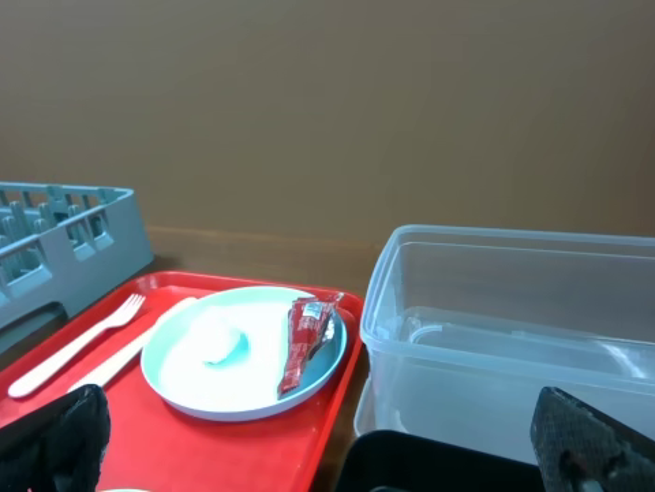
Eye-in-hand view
The left/right displacement of the plate near (223, 391) relative to the tool tip is 0.08 meters left.
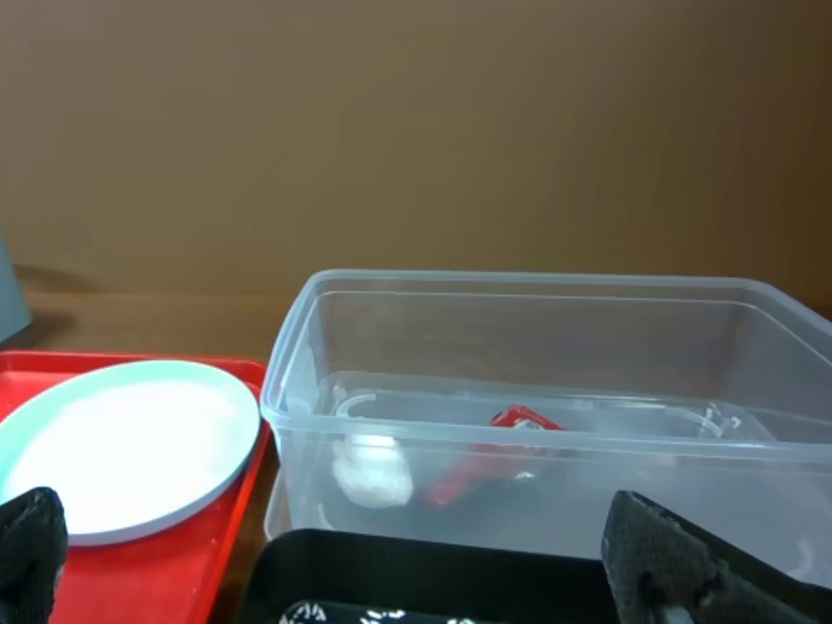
The left/right displacement of the plate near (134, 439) relative to the tool tip is 0.14 meters left.
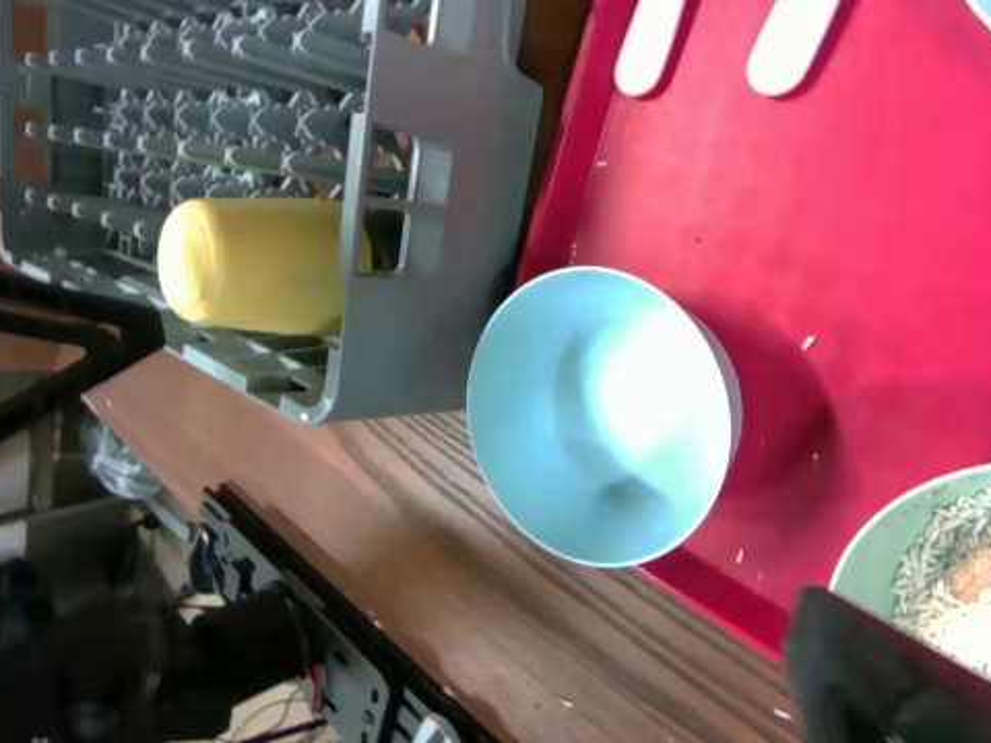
The left/right displacement of the pale blue-green bowl near (603, 382) relative to the tool tip is 0.06 meters right.
